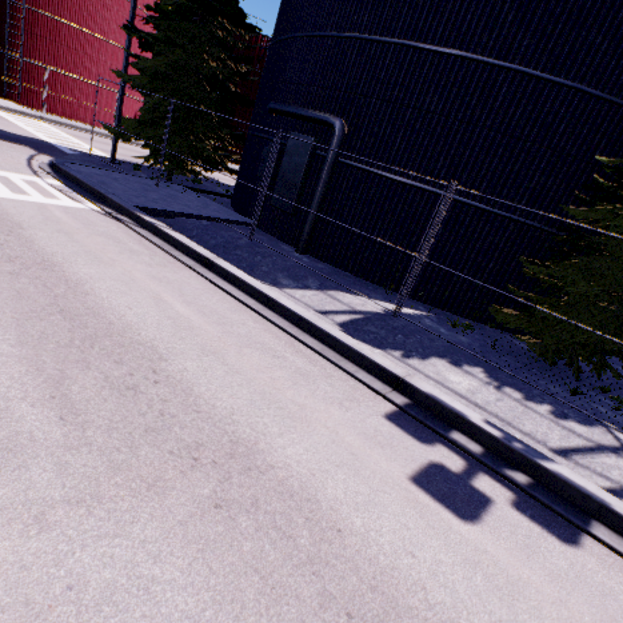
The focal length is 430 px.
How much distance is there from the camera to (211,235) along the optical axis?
486 inches

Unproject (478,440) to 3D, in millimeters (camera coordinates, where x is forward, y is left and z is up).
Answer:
(5934, -2286, -1806)

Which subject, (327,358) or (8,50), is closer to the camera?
(327,358)

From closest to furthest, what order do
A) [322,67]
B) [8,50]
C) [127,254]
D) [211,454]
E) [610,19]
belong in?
1. [211,454]
2. [127,254]
3. [610,19]
4. [322,67]
5. [8,50]

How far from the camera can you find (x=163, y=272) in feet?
27.1

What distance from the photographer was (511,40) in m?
11.0

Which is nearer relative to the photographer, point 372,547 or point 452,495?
point 372,547

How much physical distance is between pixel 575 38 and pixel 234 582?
517 inches

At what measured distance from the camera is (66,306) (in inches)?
224

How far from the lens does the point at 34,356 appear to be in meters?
4.41

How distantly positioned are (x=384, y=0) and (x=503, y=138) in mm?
4843

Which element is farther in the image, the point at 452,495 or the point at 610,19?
the point at 610,19

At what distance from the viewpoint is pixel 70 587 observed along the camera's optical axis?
241 centimetres

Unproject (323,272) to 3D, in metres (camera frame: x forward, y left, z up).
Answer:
(12.33, -0.31, 1.05)

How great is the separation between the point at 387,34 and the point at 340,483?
1214 cm

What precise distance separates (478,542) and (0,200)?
1083 centimetres

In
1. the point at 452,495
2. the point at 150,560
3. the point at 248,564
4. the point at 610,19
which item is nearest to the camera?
the point at 150,560

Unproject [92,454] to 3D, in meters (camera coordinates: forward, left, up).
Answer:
(3.45, 1.88, -1.23)

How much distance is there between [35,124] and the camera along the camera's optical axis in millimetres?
23937

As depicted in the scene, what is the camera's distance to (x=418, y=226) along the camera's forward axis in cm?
1246

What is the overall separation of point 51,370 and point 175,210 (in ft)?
31.3

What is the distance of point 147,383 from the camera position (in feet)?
15.3

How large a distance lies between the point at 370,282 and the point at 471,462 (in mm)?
8176
